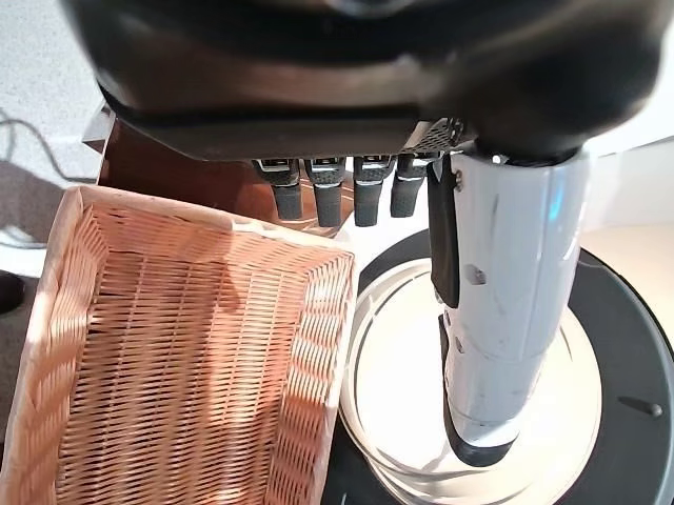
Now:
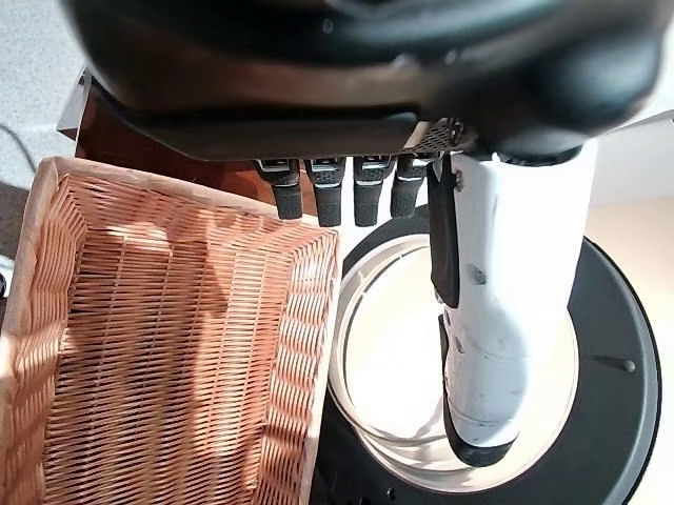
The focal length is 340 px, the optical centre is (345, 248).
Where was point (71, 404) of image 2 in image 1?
[84, 423]
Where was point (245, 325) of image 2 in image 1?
[259, 341]
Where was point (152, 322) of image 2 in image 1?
[167, 343]
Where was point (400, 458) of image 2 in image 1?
[410, 489]
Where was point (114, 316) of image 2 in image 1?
[130, 336]
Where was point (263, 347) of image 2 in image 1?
[275, 367]
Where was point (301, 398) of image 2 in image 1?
[312, 422]
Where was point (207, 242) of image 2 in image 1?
[224, 263]
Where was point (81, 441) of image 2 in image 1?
[93, 461]
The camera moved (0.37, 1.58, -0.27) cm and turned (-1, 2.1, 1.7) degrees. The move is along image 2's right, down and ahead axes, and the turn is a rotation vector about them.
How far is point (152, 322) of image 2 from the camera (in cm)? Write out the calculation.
Same point in image 1: (167, 343)
Lens distortion: small
Corrected for the turn = (167, 343) rotated by (1, -2.1, -1.7) degrees = (155, 344)
Parallax in y = 344 - 322 = 22 px
Pixels from centre = 344 - 248 = 96 px
Depth = (focal length * move down - pixels from centre * move ahead) / parallax = (340 * 1.58 - 96 * (-0.27)) / 22 = (537.2 - (-25.92)) / 22 = 563.12 / 22 = 25.6 cm
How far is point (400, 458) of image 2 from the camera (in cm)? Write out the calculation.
Same point in image 1: (410, 489)
Lens distortion: small
Corrected for the turn = (410, 489) rotated by (1, -2.1, -1.7) degrees = (403, 477)
Parallax in y = 477 - 458 = 19 px
Pixels from centre = 477 - 248 = 229 px
Depth = (focal length * move down - pixels from centre * move ahead) / parallax = (340 * 1.58 - 229 * (-0.27)) / 19 = (537.2 - (-61.83)) / 19 = 599.03 / 19 = 31.5 cm
